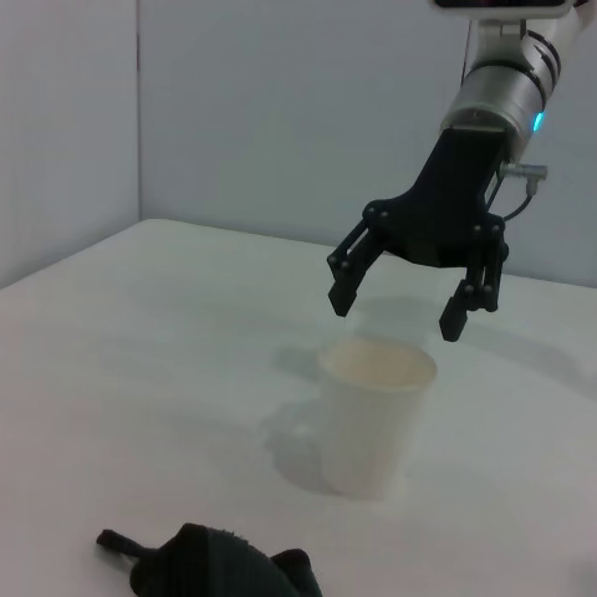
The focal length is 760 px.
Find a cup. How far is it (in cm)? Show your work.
Location: (373, 417)
Edge pixels: (378, 336), (378, 498)
Size in pixels = 498 - 336 = 162 px
Actual size ≈ 9.8 cm
Depth = focal length * actual size / size in pixels = 760 * 9.8 / 162 = 46.0 cm
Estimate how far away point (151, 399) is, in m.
0.537
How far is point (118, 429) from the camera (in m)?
0.496
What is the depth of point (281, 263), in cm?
85.6
